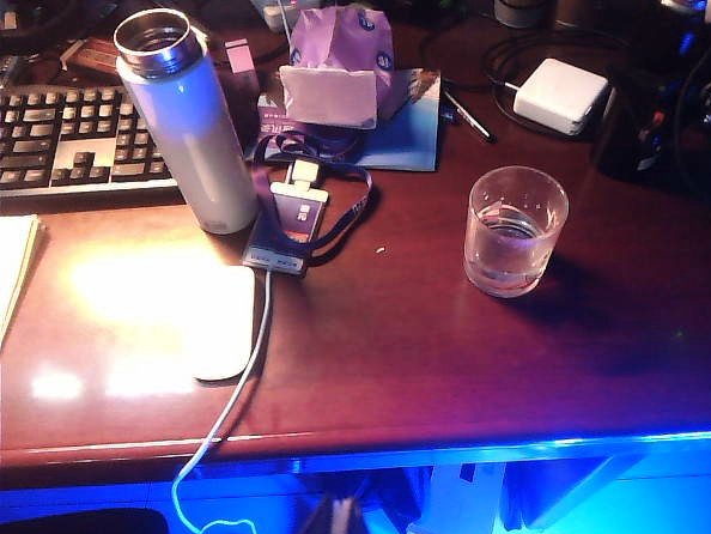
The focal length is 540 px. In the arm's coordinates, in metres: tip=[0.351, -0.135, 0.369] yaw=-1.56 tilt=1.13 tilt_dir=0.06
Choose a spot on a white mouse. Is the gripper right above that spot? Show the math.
White mouse: pixel (223, 322)
Going straight down, the gripper lands: below the image
Error right in the image ≈ -0.170 m
Error up in the image ≈ 0.229 m
Image right, in the arm's axes = (cos(yaw), sin(yaw)) = (cos(-1.56), sin(-1.56)) = (0.011, -1.000)
Image up, in the arm's axes = (-sin(yaw), cos(yaw)) = (1.000, 0.011)
Move = error right · image right + error up · image up = -0.170 · (0.011, -1.000) + 0.229 · (1.000, 0.011) = (0.227, 0.173) m
Target = tip + move = (0.351, -0.135) + (0.227, 0.173) = (0.578, 0.038) m
Distance to move = √(0.227² + 0.173²) = 0.285 m
Lined up (within 0.02 m)? 0.285 ≥ 0.02, so no
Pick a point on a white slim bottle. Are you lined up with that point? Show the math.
White slim bottle: pixel (184, 131)
Going straight down, the gripper lands: below the image
Error right in the image ≈ -0.174 m
Error up in the image ≈ 0.321 m
Image right, in the arm's axes = (cos(yaw), sin(yaw)) = (cos(-1.56), sin(-1.56)) = (0.011, -1.000)
Image up, in the arm's axes = (-sin(yaw), cos(yaw)) = (1.000, 0.011)
Move = error right · image right + error up · image up = -0.174 · (0.011, -1.000) + 0.321 · (1.000, 0.011) = (0.319, 0.178) m
Target = tip + move = (0.351, -0.135) + (0.319, 0.178) = (0.670, 0.043) m
Distance to move = √(0.319² + 0.178²) = 0.365 m
Lined up (within 0.02 m)? 0.365 ≥ 0.02, so no
